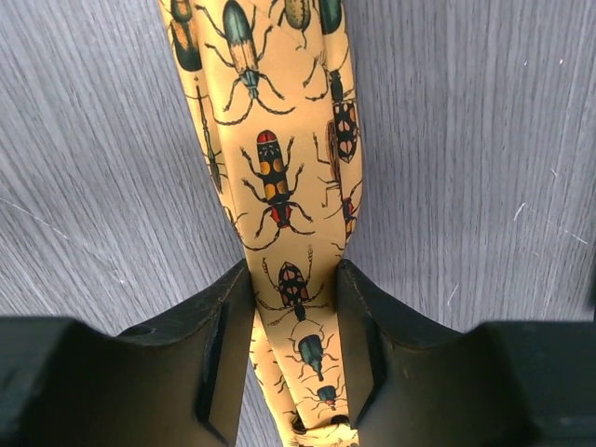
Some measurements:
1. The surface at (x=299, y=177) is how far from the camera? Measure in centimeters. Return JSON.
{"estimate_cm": 11.2}
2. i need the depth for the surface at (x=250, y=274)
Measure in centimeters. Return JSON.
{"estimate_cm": 12.5}
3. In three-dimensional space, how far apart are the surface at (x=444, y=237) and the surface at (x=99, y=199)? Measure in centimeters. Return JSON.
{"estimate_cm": 13.8}
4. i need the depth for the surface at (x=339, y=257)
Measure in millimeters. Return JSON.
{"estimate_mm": 128}
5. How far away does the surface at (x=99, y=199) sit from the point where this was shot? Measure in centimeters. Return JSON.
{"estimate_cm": 13.3}
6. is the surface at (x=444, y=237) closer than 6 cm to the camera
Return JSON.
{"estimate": false}
